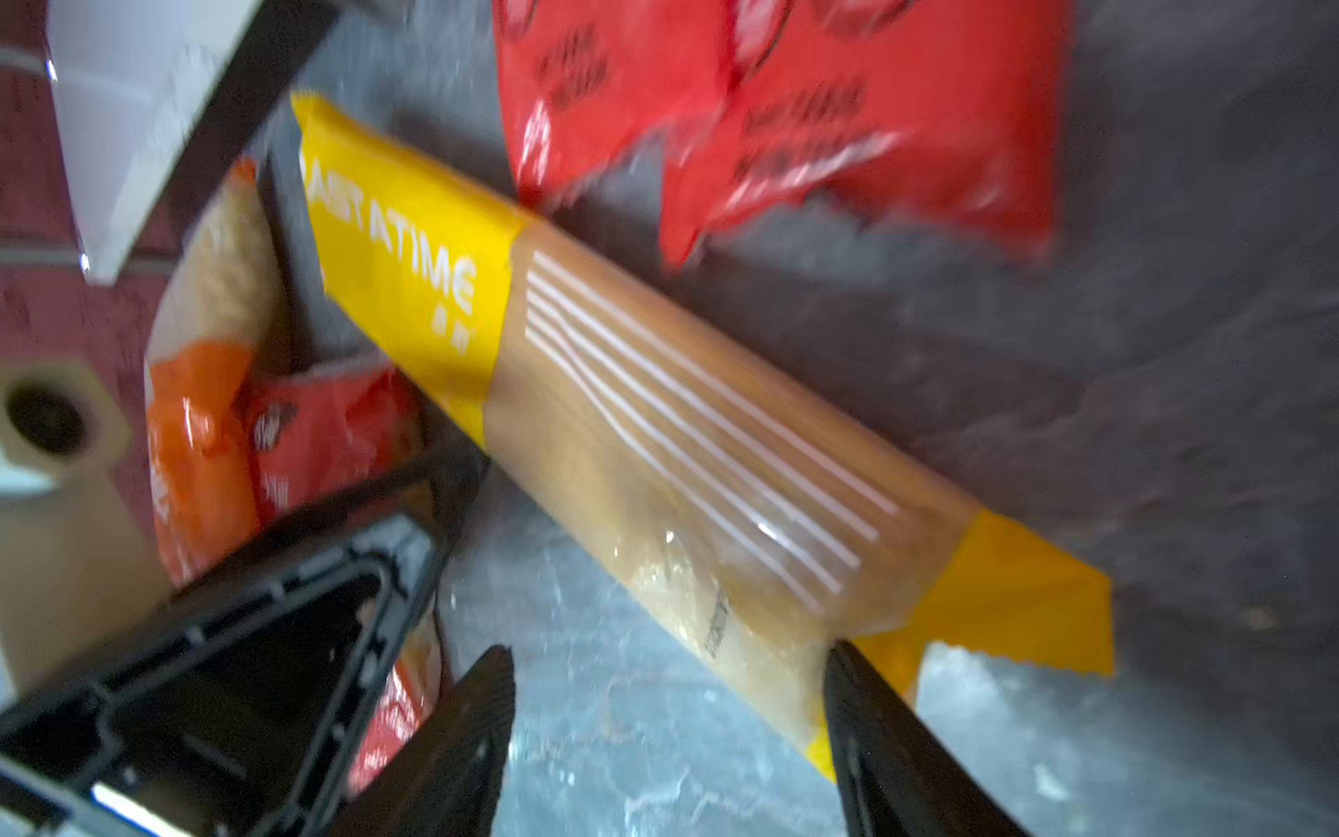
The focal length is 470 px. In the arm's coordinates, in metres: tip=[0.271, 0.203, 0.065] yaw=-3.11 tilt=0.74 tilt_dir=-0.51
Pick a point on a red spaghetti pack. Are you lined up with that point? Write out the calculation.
Red spaghetti pack: at (607, 71)
Where the gripper would land if it went straight down: (722, 617)
Offset right in the picture ≈ -0.032 m
Offset up in the picture ≈ 0.125 m
Picture right, in the arm's axes = (cos(yaw), sin(yaw)) = (cos(-3.11), sin(-3.11)) = (-1.000, -0.032)
Picture up, in the arm's axes = (-sin(yaw), cos(yaw)) = (0.032, -1.000)
Move = offset right × picture right + offset up × picture up = -0.032 × (-1.000, -0.032) + 0.125 × (0.032, -1.000) = (0.036, -0.124) m
Goal = tip + move = (0.271, 0.203) + (0.036, -0.124) = (0.307, 0.079) m
Distance to move = √(0.036² + (-0.124)²) = 0.129 m
Lined up (within 0.02 m)? 0.129 ≥ 0.02, so no
